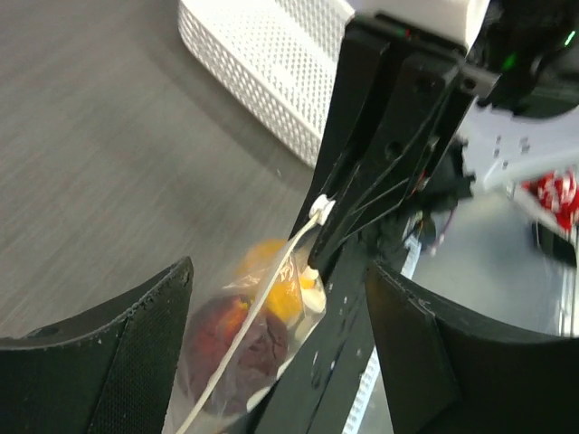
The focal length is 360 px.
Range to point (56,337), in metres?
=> 0.065 metres from the camera.
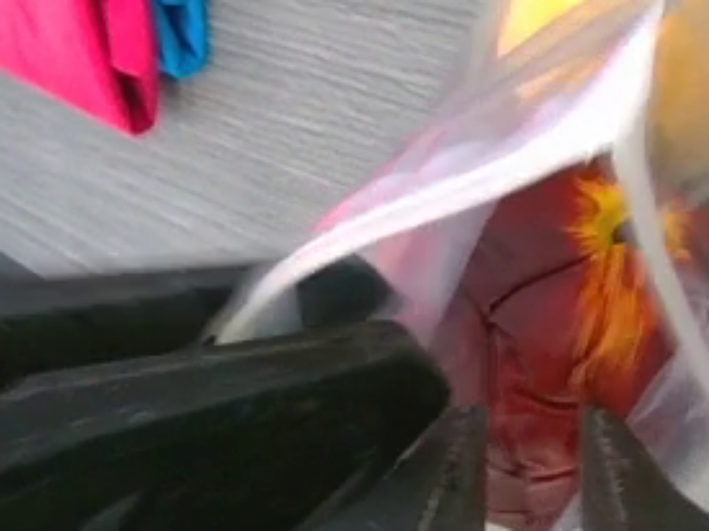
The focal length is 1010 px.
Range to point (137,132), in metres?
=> 0.384 metres from the camera.
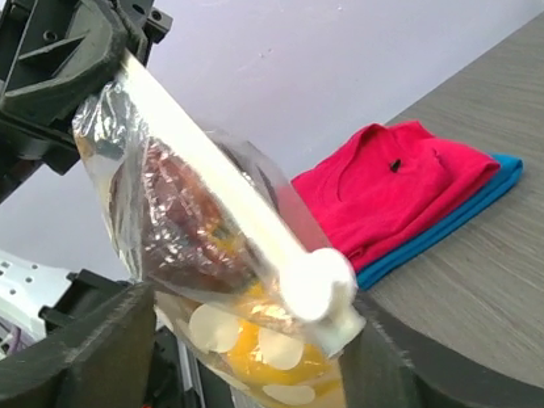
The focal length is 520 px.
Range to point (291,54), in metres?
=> 0.765 metres from the camera.
